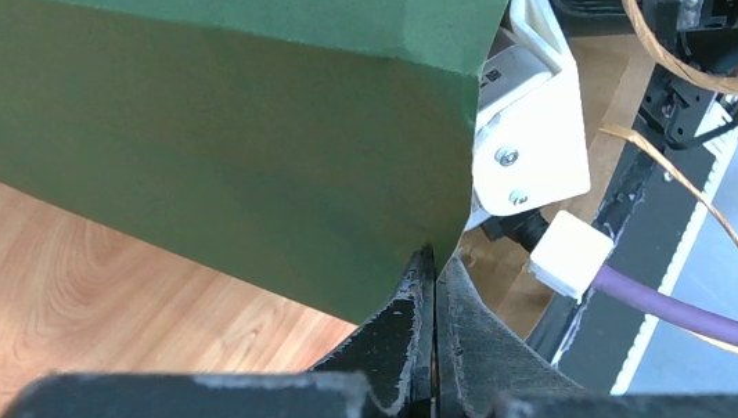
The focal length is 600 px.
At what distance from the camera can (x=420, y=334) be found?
0.09 m

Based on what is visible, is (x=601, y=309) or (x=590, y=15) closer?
(x=590, y=15)

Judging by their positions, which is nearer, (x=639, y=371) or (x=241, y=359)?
(x=241, y=359)

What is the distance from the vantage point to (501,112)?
5.56 inches

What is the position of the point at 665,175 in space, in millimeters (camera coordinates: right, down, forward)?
(240, -27, 459)

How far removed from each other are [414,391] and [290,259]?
11.3cm

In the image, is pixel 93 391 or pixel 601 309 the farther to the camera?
pixel 601 309

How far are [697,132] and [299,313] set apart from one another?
1.193ft

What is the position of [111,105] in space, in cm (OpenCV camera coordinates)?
(-6.6, -2.7, 16.3)

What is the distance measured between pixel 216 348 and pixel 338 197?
23.3 cm

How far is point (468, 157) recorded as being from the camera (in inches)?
4.30

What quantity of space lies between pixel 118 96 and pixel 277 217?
49 millimetres

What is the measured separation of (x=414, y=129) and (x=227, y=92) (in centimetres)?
4.5

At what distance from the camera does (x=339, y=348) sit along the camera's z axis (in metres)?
0.09

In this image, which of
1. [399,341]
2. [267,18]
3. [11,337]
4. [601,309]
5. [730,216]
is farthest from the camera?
[730,216]

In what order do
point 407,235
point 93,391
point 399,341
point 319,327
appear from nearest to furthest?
point 93,391
point 399,341
point 407,235
point 319,327

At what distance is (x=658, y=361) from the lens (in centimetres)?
43.8

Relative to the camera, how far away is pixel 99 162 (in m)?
0.20

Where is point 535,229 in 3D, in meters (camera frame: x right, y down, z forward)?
(0.048, 0.006, 0.170)

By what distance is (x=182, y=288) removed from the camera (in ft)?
1.13

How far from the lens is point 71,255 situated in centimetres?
32.9

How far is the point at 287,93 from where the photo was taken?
0.392ft

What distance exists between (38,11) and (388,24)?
0.09 m
